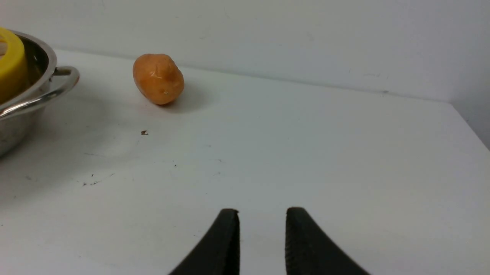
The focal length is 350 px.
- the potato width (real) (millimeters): 58
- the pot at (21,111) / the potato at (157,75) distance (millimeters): 168
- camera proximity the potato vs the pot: pot
